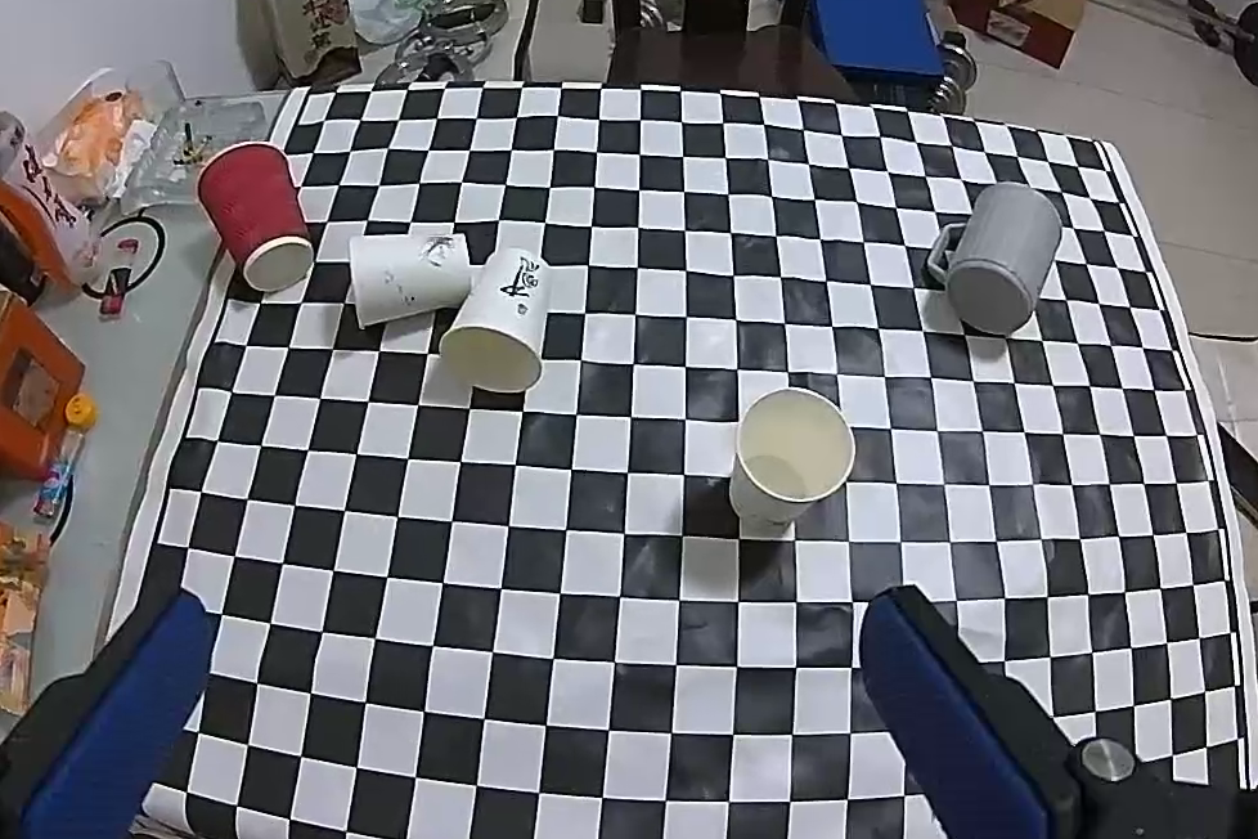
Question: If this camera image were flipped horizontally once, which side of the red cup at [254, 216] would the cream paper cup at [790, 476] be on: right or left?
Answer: Left

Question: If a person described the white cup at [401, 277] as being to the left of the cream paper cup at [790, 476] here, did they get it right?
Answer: Yes

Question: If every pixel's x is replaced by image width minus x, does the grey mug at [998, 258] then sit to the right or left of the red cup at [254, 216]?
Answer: Left

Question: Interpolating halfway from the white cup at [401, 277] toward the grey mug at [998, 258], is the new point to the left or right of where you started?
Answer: Right

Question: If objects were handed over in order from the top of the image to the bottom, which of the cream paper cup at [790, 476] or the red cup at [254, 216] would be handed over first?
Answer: The red cup

